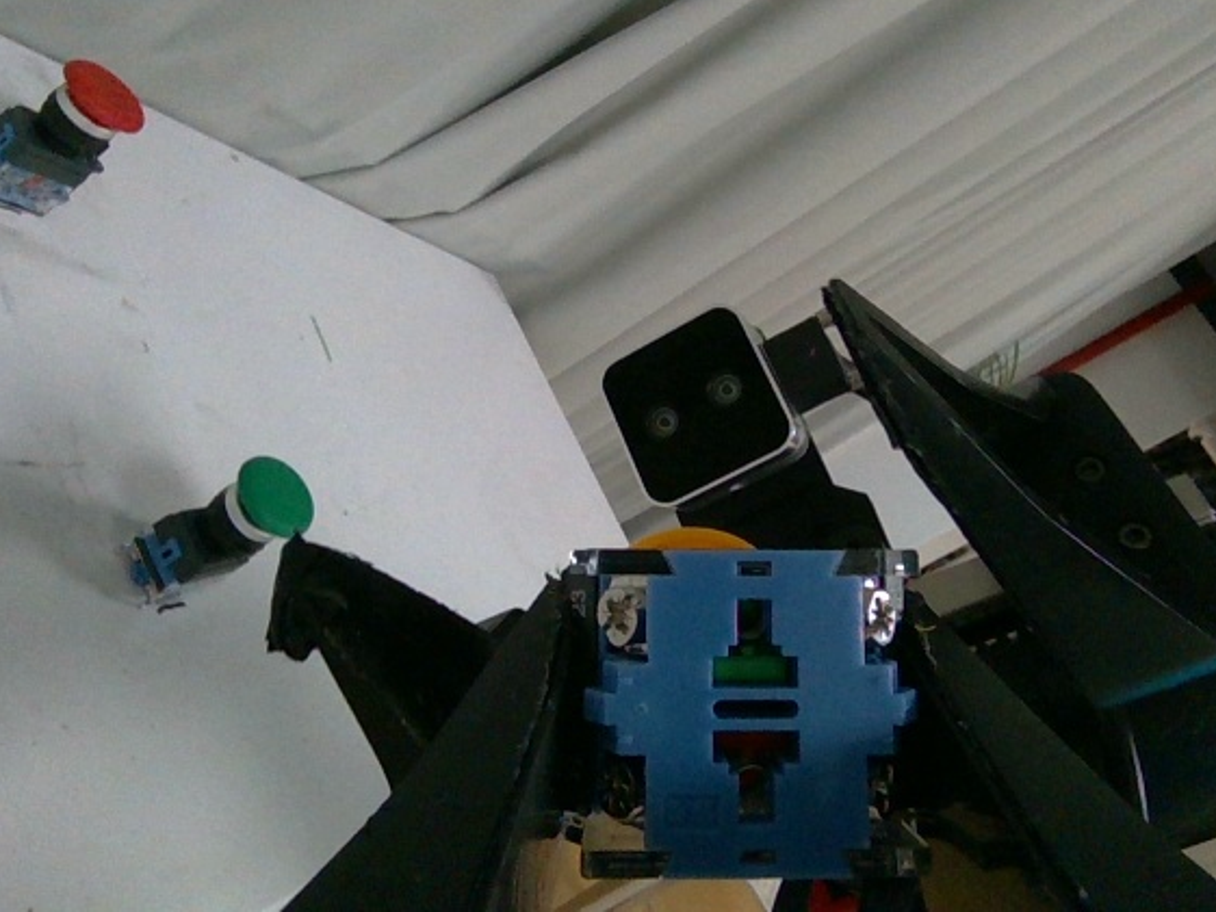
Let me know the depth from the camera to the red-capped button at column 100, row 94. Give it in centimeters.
39.5 cm.

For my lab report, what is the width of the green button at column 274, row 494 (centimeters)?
3.1 cm.

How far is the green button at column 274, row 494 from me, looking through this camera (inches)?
14.1 in.

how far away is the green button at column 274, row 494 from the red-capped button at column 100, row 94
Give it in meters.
0.209 m.

